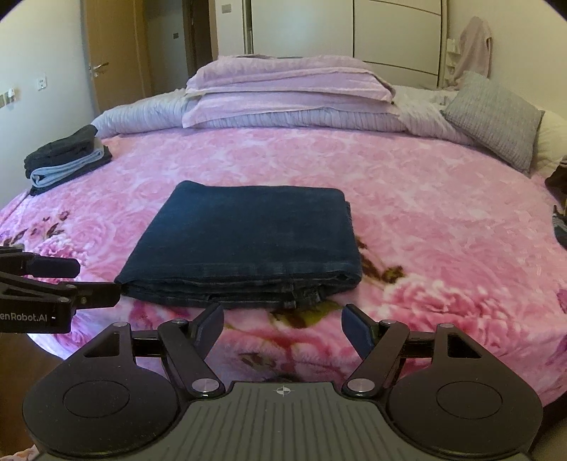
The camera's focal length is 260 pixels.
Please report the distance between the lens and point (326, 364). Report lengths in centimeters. 25.2 cm
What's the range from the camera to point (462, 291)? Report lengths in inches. 11.4 in
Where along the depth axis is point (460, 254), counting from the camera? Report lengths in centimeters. 34.8 cm
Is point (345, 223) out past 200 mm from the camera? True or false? true
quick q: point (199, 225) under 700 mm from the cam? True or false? true
